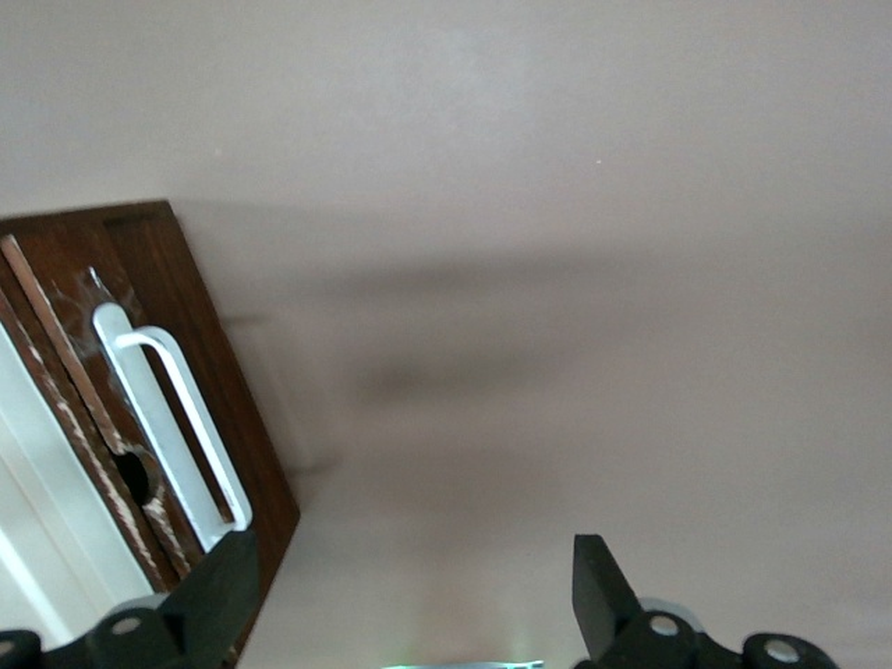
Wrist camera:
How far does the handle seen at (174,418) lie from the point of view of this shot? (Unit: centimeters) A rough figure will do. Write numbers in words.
forty centimetres
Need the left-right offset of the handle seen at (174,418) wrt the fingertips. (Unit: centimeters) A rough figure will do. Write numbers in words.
left: nineteen centimetres
